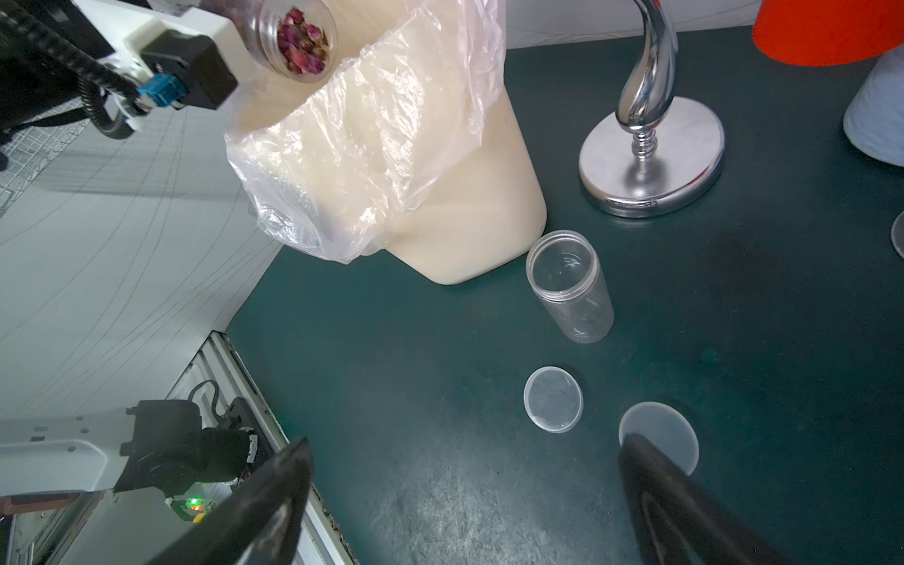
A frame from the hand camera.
Need the left-right offset of the translucent lid at pixel (x=553, y=399) wrt the fingertips. Right by 8.6 centimeters.
The translucent lid at pixel (x=553, y=399) — how far ahead of the fingertips along the approach axis? 16.3 centimeters.
